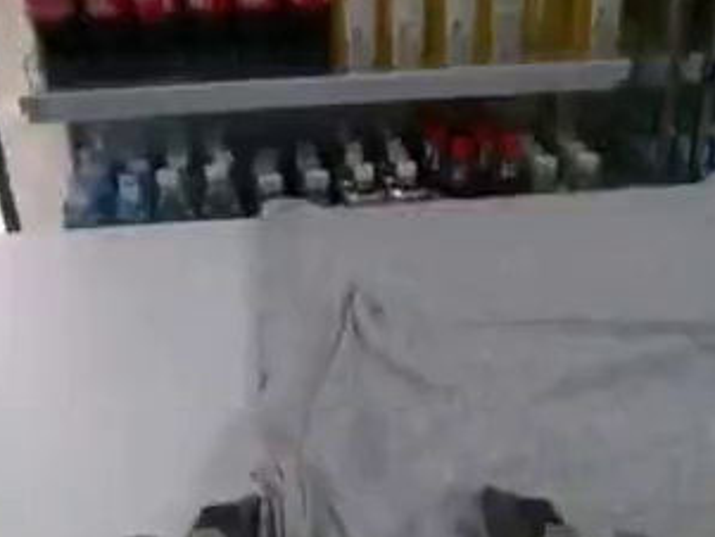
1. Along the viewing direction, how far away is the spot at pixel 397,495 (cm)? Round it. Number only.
23
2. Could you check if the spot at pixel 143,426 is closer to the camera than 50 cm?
Yes
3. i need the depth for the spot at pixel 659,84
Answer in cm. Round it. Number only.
115
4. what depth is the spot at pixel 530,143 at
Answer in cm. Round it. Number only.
133
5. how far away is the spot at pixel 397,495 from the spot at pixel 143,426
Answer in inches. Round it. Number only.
4
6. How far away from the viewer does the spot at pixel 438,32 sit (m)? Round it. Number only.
1.17
